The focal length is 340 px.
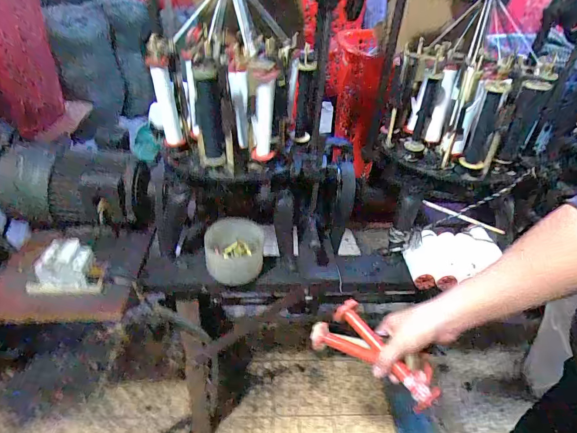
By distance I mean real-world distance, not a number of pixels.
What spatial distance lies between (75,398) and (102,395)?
0.08m

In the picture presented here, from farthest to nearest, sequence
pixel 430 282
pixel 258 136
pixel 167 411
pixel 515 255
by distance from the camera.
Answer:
pixel 167 411
pixel 430 282
pixel 258 136
pixel 515 255

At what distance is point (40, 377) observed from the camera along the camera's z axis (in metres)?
1.15

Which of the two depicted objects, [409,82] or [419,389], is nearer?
[419,389]

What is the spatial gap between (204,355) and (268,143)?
541 millimetres

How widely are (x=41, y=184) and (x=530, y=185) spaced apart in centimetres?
100.6

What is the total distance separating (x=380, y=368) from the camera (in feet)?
1.46

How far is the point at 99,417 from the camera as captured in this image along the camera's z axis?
1.07 meters

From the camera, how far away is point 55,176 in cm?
68.9

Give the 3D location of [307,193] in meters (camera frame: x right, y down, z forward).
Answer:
(0.040, -0.048, 0.709)

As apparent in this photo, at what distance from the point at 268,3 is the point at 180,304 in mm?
798

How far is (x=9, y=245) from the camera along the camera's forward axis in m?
0.85

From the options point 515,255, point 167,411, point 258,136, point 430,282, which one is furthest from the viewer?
point 167,411

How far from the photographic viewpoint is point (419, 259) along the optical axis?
801 mm

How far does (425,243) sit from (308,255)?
0.28 m

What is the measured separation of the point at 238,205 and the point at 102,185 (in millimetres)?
290

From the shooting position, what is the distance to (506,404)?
115.8cm

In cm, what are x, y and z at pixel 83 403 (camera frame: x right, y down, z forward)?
(-66.1, 60.2, 110.6)

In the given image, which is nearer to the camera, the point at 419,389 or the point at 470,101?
the point at 419,389

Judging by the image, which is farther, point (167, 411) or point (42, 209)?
point (167, 411)

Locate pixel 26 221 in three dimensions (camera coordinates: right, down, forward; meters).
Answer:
(-0.579, 0.011, 0.759)

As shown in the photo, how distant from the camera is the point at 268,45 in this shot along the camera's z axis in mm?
624

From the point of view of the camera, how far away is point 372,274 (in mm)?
745
